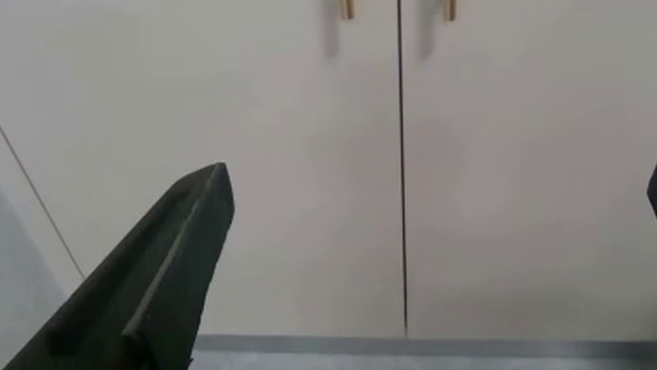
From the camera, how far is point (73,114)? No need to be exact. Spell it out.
Fifty-nine centimetres.
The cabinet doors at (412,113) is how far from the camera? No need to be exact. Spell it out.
Fifty-five centimetres.
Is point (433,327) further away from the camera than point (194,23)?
Yes.
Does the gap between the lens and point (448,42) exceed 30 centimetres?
Yes.
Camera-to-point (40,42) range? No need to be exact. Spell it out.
Fifty-four centimetres.
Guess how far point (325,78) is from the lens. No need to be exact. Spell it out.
Fifty-three centimetres.
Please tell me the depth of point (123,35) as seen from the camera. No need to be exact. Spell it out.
Fifty-three centimetres.
